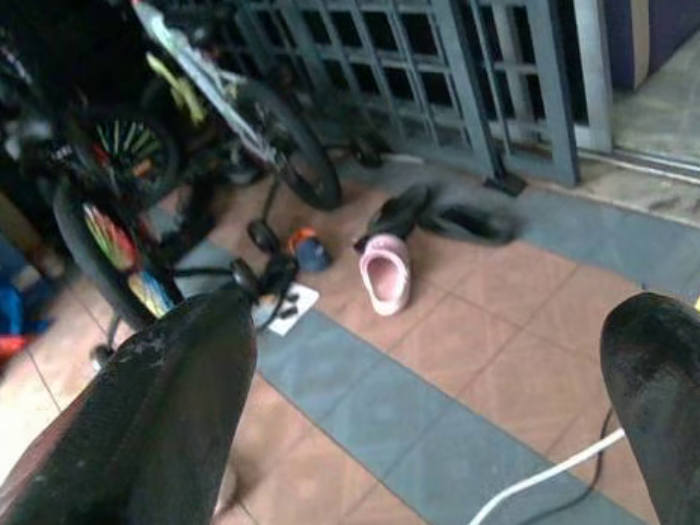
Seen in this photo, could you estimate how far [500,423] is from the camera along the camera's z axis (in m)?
0.945

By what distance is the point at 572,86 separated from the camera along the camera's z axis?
1.231 m

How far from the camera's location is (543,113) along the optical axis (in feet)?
4.075

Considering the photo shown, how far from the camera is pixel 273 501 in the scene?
1.007 m

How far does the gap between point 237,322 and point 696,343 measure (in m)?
0.063

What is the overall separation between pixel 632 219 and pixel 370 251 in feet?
1.677

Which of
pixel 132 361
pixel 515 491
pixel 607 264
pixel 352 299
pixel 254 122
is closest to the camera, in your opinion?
pixel 132 361

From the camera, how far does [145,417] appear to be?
65 mm

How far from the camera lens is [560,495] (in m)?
0.834

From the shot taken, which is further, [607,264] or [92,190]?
[92,190]

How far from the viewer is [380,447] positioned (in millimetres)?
1002

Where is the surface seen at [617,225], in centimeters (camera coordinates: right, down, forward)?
(51.0, -7.1, 112.2)

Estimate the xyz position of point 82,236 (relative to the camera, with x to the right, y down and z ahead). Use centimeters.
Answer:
(-49.4, -4.8, 114.6)

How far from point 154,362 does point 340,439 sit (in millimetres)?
1015

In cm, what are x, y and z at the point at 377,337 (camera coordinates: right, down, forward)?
(5.4, 14.5, 116.6)

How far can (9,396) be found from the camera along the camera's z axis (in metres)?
1.472

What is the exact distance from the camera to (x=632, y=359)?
0.279 ft

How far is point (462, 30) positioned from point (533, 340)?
600 mm

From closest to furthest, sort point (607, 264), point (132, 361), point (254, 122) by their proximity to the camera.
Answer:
point (132, 361) < point (607, 264) < point (254, 122)

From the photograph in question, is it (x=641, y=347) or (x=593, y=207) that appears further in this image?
(x=593, y=207)

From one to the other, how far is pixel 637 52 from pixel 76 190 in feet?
4.004

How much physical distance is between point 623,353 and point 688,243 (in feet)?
3.605
